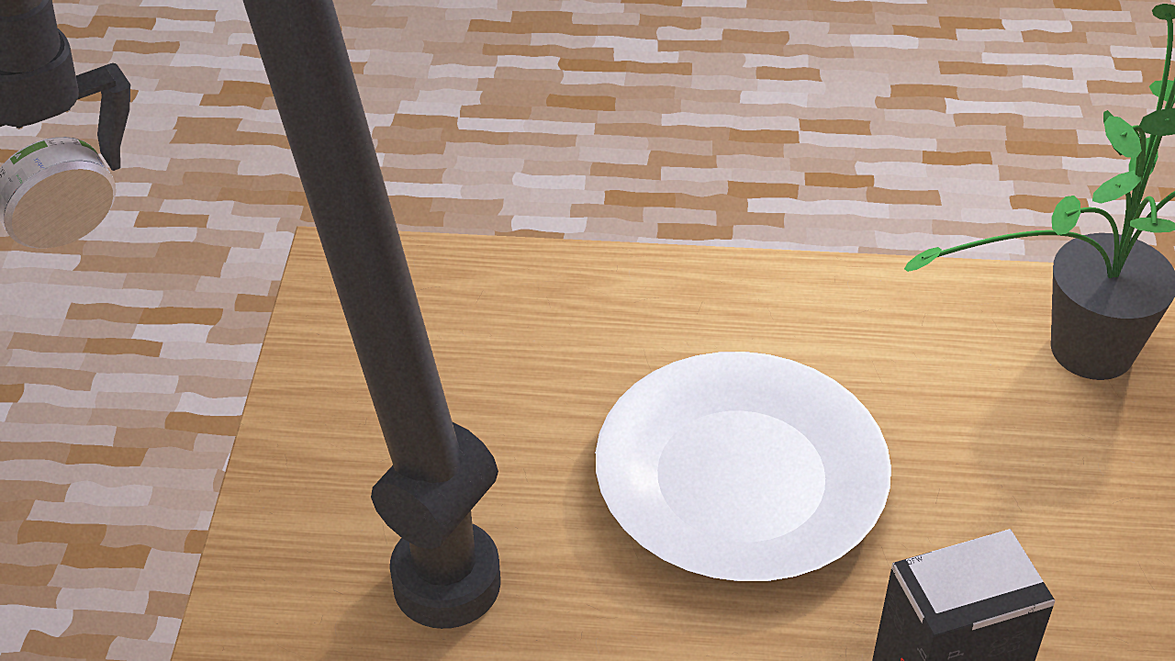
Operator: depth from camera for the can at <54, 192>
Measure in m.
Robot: 1.2 m
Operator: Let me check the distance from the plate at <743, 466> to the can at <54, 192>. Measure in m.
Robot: 0.6 m
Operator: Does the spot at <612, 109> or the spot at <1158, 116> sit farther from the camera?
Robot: the spot at <612, 109>
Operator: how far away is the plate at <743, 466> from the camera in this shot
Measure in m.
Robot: 1.4 m
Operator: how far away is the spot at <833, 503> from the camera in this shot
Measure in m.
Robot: 1.3 m
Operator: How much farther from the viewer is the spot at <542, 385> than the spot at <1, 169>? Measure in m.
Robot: 0.2 m
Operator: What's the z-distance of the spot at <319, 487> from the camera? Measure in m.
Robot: 1.4 m
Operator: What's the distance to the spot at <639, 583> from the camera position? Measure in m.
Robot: 1.3 m
